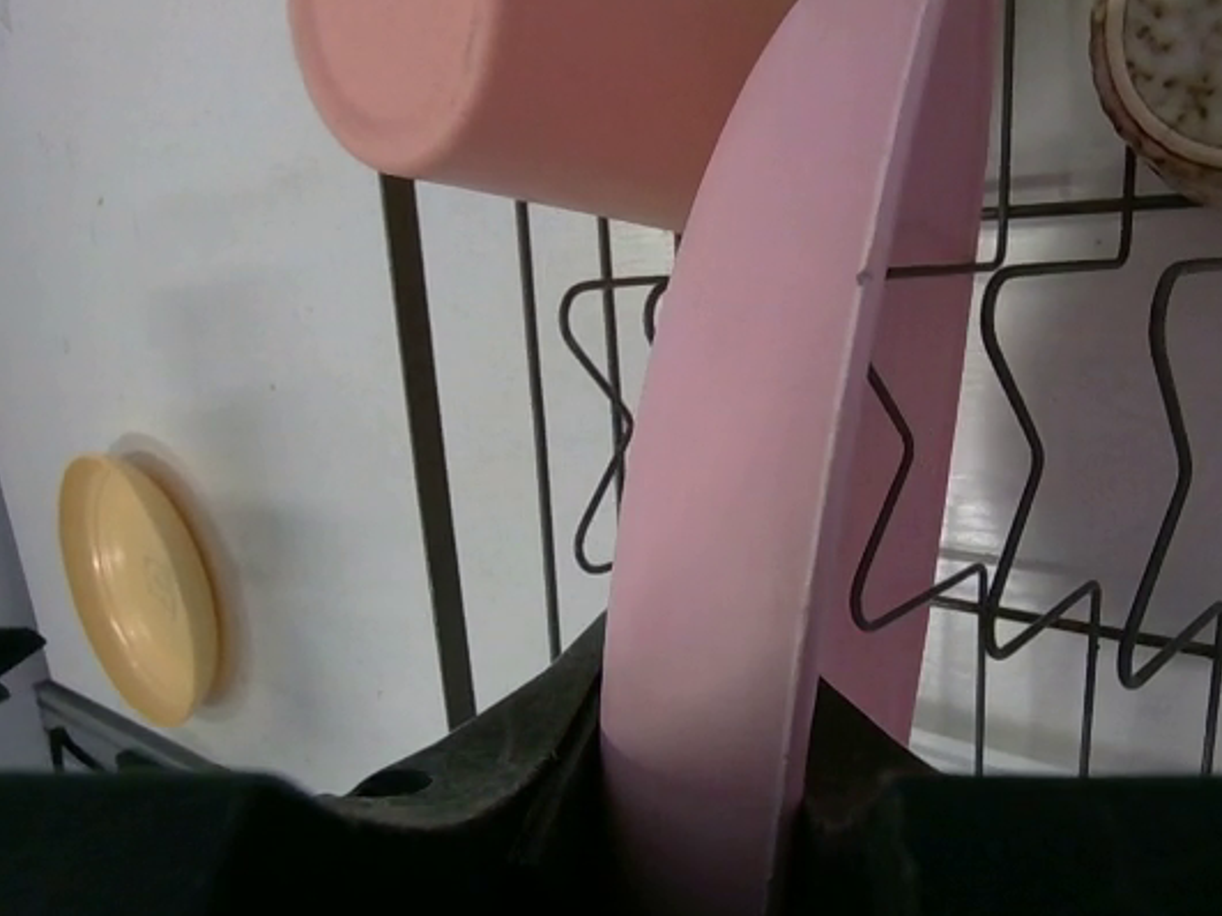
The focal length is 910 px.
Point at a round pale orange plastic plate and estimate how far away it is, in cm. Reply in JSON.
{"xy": [134, 562], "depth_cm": 65.5}
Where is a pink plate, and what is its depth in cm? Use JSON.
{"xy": [850, 159], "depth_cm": 7.9}
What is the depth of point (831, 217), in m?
0.079
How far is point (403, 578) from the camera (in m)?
0.465
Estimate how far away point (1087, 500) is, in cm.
25.6
